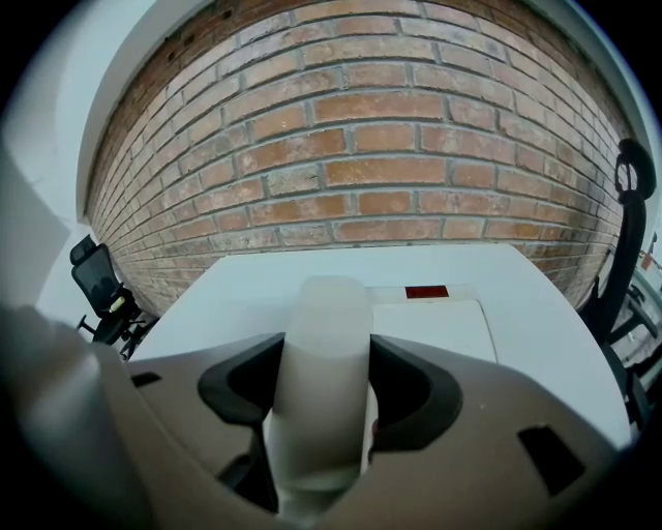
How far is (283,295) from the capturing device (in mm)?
260

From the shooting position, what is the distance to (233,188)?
0.306 m

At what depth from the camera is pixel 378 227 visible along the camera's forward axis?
316 millimetres

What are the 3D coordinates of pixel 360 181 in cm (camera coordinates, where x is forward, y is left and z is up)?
(27.1, -5.6, 14.9)

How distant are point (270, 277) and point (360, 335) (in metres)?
0.262

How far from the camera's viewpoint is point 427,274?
0.837 ft

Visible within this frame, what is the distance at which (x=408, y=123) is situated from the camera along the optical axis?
0.199 meters

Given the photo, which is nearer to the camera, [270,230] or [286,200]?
[286,200]

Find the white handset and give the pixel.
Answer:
(324,331)

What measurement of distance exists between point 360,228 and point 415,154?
0.177m

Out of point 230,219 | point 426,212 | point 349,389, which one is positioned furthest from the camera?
point 230,219

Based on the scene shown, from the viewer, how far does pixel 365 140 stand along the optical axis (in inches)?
8.98

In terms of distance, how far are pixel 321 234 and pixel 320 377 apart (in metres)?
0.299

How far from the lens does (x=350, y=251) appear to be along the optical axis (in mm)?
346

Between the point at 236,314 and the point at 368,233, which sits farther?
the point at 368,233

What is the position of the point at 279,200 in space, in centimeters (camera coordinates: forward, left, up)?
(31.2, 10.8, 13.0)

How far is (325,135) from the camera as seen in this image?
0.232 m
